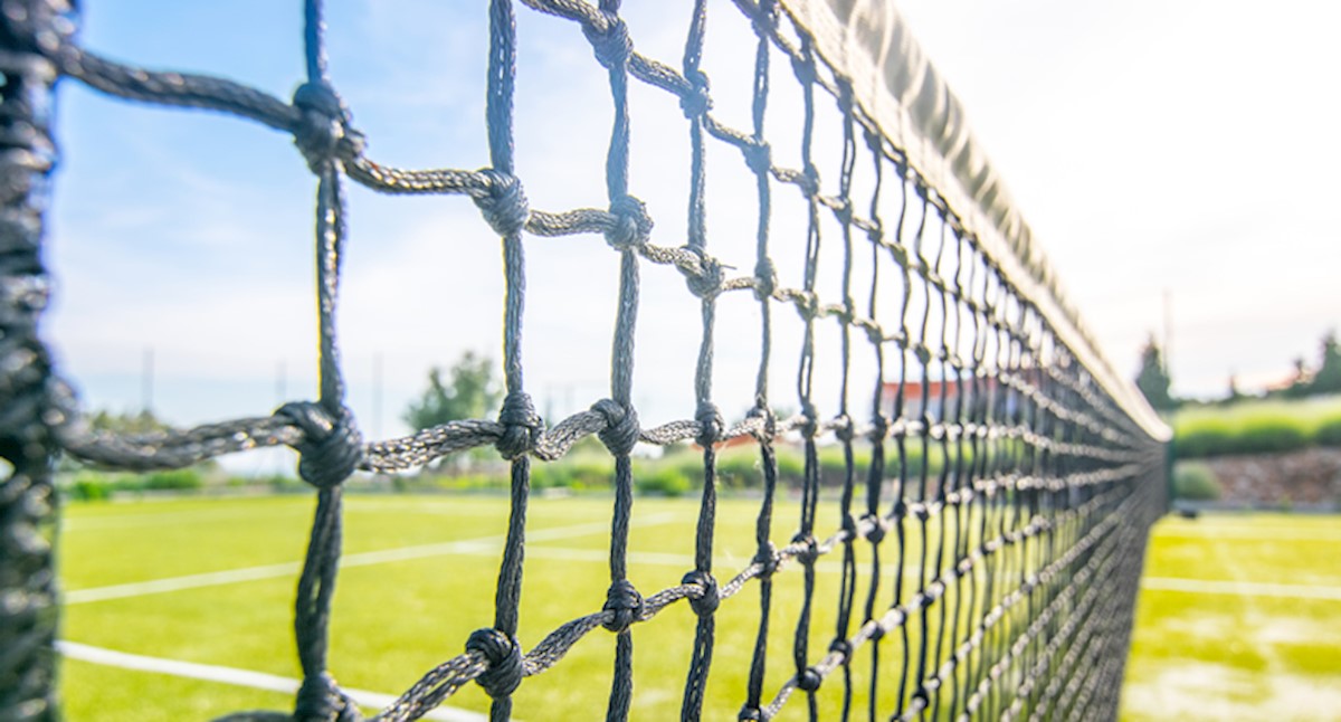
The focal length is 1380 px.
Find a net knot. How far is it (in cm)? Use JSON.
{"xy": [323, 126], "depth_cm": 19.6}
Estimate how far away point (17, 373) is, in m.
0.18
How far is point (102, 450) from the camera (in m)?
0.18
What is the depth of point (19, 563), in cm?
18.3
